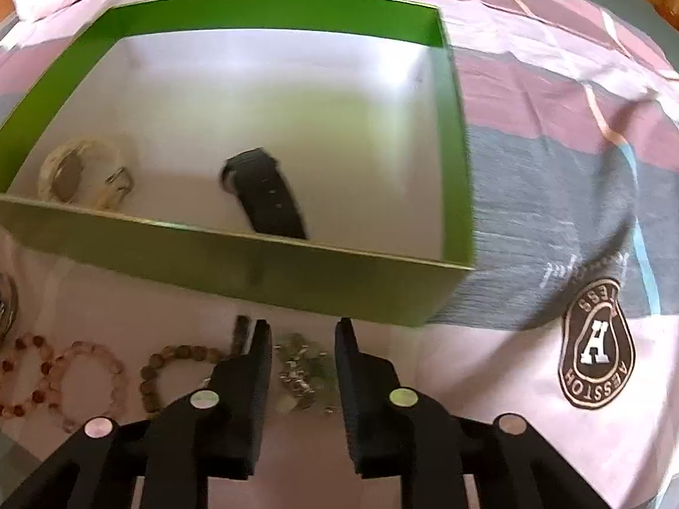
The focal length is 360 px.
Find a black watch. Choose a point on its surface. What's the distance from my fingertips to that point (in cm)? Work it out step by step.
Where the fingertips would meet: pixel (308, 338), depth: about 12.9 cm
Black watch: pixel (266, 200), depth: about 15.2 cm
Ahead = object depth - fingertip depth = 15.2 - 12.9 = 2.3 cm
Right of the fingertips: about -1.7 cm
Down from the fingertips: about -5.3 cm
Distance = sqrt(ahead^2 + right^2 + down^2) = sqrt(2.3^2 + (-1.7)^2 + (-5.3)^2) = 6.0 cm
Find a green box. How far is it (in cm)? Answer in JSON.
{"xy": [217, 262], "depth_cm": 14.4}
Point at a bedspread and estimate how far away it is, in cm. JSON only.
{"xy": [575, 232], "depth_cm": 19.5}
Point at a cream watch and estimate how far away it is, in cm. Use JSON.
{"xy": [77, 174], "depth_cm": 20.8}
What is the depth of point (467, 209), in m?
0.123
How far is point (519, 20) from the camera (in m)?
0.346
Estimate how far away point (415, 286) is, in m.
0.129
